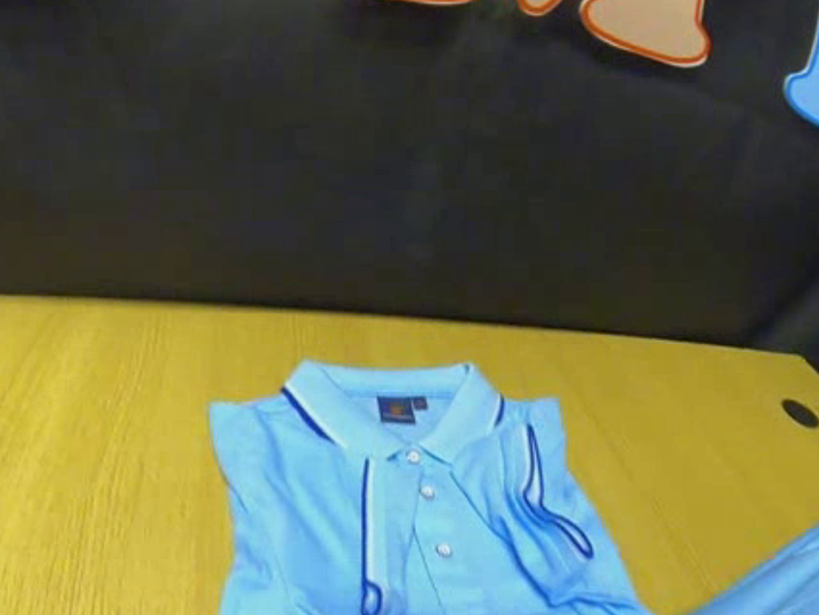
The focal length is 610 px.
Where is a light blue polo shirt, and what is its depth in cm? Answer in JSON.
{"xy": [418, 527], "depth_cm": 35.8}
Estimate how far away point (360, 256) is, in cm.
51.5
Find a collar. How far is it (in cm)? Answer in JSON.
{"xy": [323, 387], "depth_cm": 45.3}
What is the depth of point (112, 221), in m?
0.438
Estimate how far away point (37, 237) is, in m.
0.431
